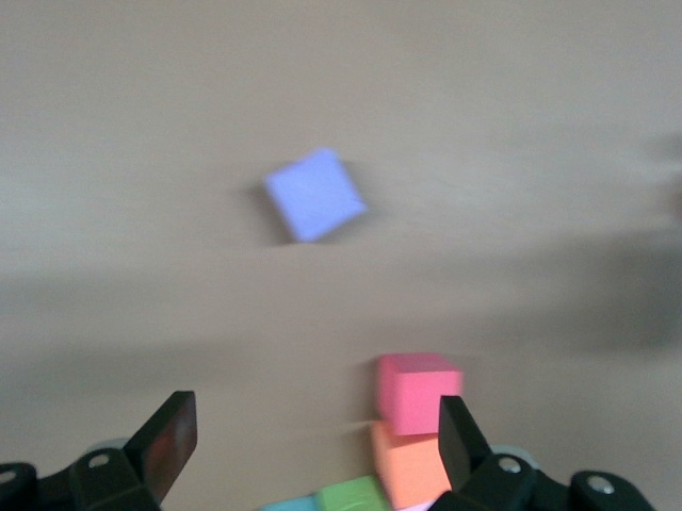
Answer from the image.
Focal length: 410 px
The width across the cube at (313, 194) works out to 7 cm.
The red-pink block has a depth from the camera of 38 cm.
The cube at (313, 194) appears at a camera distance of 35 cm.
